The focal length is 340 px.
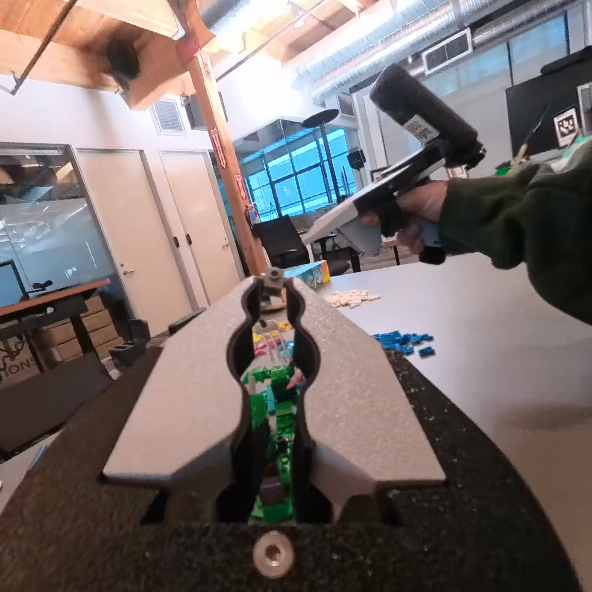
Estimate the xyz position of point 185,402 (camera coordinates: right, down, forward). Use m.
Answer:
(-0.025, 0.025, 0.075)

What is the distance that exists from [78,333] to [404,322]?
2023 millimetres

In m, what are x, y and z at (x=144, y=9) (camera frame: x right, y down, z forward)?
(-1.432, -2.648, 3.283)

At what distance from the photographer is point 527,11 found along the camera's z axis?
506.4cm

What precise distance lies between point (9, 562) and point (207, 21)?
3777 mm

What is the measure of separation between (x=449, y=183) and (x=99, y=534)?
0.378 metres

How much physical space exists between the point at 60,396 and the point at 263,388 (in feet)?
1.277

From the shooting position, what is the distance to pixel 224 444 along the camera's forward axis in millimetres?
67

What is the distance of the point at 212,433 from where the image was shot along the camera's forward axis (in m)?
0.068

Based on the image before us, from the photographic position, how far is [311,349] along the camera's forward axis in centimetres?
9.6

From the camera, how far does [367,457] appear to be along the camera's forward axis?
67 mm

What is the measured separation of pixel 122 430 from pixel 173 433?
11mm

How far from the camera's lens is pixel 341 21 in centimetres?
527.0

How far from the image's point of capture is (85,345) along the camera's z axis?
1941 millimetres

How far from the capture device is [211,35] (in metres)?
3.658

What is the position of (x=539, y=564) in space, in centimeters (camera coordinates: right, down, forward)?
(3.7, 4.1, 5.3)

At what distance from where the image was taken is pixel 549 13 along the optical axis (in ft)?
16.799
